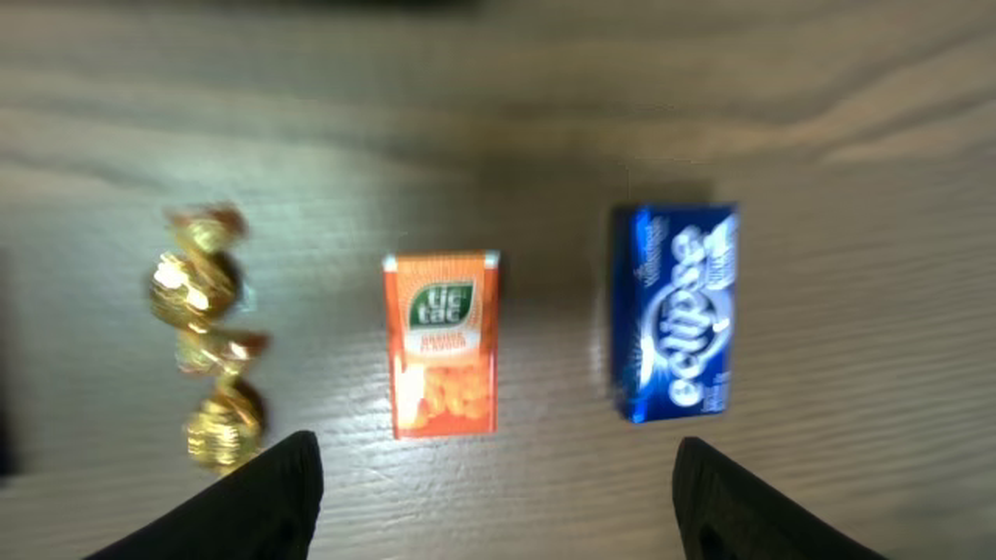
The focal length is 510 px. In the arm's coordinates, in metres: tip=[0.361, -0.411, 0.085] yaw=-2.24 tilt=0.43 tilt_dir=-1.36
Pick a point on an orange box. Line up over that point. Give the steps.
Orange box: at (441, 346)
Spot straight below the gripper: (440, 359)
Gap right in the image ≈ 0.000 m
Gap up in the image ≈ 0.005 m
Image right, in the arm's axes = (cos(yaw), sin(yaw)) = (cos(-2.24), sin(-2.24)) = (-0.620, -0.784)
Image up, in the arm's axes = (-sin(yaw), cos(yaw)) = (0.784, -0.620)
Move = gap right × image right + gap up × image up = 0.000 × (-0.620, -0.784) + 0.005 × (0.784, -0.620) = (0.004, -0.003) m
Target = tip + move = (0.361, -0.411) + (0.004, -0.003) = (0.365, -0.414) m
Distance to move = √(0.004² + (-0.003)²) = 0.005 m
Lined up to begin with (within 0.02 m)? 0.005 < 0.02, so yes
